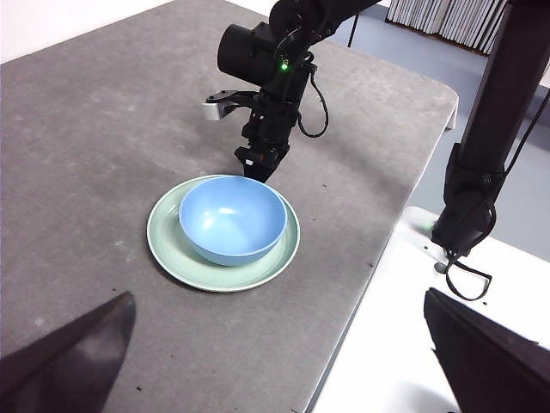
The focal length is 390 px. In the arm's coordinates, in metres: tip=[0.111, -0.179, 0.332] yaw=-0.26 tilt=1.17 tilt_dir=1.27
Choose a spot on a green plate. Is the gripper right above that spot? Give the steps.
Green plate: at (169, 249)
Where the gripper would land: below the image
Error right in the image: about -0.119 m
Error up in the image: about 0.256 m
Image right, in the arm's axes = (cos(yaw), sin(yaw)) = (cos(-0.26), sin(-0.26)) = (0.966, -0.257)
Image up, in the arm's axes = (-sin(yaw), cos(yaw)) = (0.257, 0.966)
Move = error right * image right + error up * image up = -0.119 * (0.966, -0.257) + 0.256 * (0.257, 0.966) = (-0.049, 0.278) m
New position = tip + move = (0.111, -0.179) + (-0.049, 0.278) = (0.062, 0.099) m
Length of the move = sqrt((-0.049)^2 + 0.278^2) = 0.282 m
Lined up (within 0.02 m)? 0.282 >= 0.02, so no
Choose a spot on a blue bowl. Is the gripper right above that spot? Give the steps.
Blue bowl: at (233, 219)
Where the gripper would land: below the image
Error right in the image: about -0.044 m
Error up in the image: about 0.322 m
Image right, in the arm's axes = (cos(yaw), sin(yaw)) = (cos(-0.26), sin(-0.26)) = (0.966, -0.257)
Image up, in the arm's axes = (-sin(yaw), cos(yaw)) = (0.257, 0.966)
Move = error right * image right + error up * image up = -0.044 * (0.966, -0.257) + 0.322 * (0.257, 0.966) = (0.040, 0.322) m
New position = tip + move = (0.111, -0.179) + (0.040, 0.322) = (0.151, 0.143) m
Length of the move = sqrt(0.040^2 + 0.322^2) = 0.324 m
Lined up (within 0.02 m)? 0.324 >= 0.02, so no
